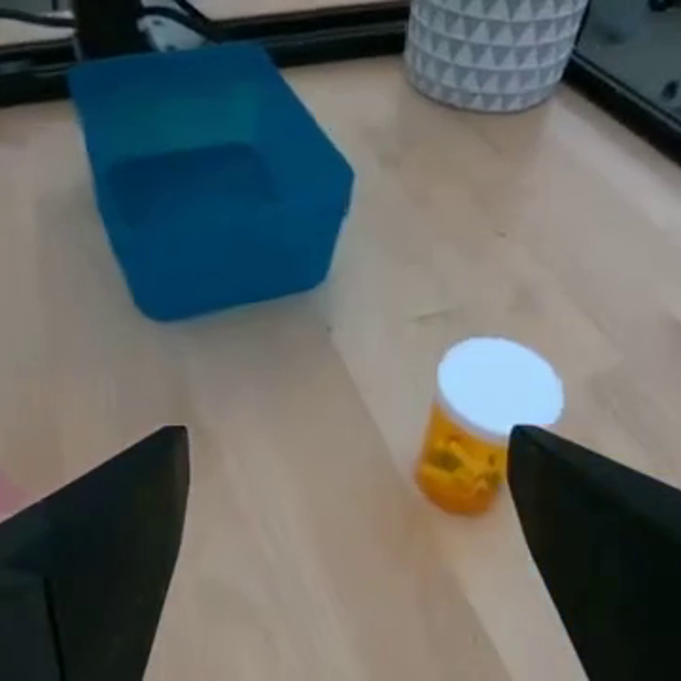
Operator: Which half of the picture (right or left) would you mask so that the white cap at <498, 381> disappears?
Robot: Right.
Operator: Would cropping away the right half of this picture keep the white cap at <498, 381> in view?
Robot: No.
